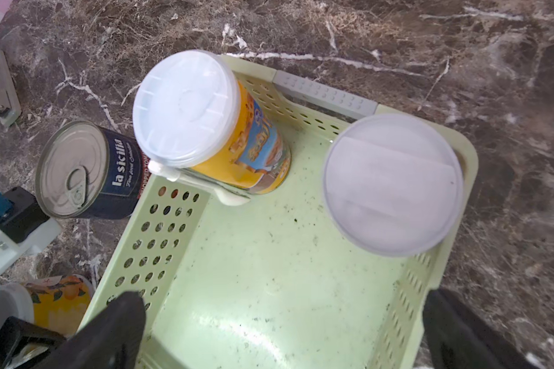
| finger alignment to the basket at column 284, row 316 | Right: 0.3 cm / down: 15.5 cm |
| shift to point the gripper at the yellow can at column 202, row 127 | Left: 4.3 cm / up: 2.2 cm |
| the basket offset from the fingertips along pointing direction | 10.4 cm |
